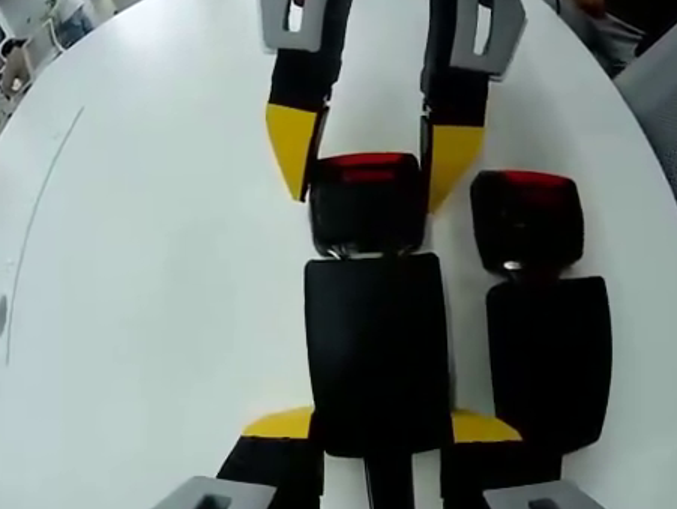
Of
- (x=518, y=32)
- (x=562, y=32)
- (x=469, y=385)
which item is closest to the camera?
(x=518, y=32)

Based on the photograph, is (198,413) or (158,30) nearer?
(198,413)

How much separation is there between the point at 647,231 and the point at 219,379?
0.881 ft

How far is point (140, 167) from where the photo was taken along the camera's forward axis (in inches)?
7.60

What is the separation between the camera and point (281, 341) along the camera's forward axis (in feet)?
0.464

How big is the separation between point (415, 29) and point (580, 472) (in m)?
0.331

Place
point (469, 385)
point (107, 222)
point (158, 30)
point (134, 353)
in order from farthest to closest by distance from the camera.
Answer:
1. point (158, 30)
2. point (107, 222)
3. point (134, 353)
4. point (469, 385)

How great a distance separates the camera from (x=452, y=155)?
0.124 meters

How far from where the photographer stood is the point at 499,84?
184mm

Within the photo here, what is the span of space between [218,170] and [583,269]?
0.217 meters

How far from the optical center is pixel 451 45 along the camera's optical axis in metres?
0.096

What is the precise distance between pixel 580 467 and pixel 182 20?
548 mm

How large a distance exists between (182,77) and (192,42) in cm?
6.7

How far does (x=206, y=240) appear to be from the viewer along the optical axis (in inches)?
6.46

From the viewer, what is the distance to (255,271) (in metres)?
0.155

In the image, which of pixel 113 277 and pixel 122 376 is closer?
pixel 122 376

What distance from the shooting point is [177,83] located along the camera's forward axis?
22.4 centimetres

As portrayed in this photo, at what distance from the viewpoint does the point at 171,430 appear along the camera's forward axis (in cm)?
13.1

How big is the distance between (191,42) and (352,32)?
17.2 centimetres

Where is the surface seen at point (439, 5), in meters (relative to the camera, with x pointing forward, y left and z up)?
(0.090, -0.035, 0.096)

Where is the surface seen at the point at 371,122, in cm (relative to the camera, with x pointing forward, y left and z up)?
(17.9, -1.8, 7.9)

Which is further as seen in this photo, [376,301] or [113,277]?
[113,277]

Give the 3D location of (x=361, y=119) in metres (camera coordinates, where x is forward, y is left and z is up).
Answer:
(0.181, -0.012, 0.082)
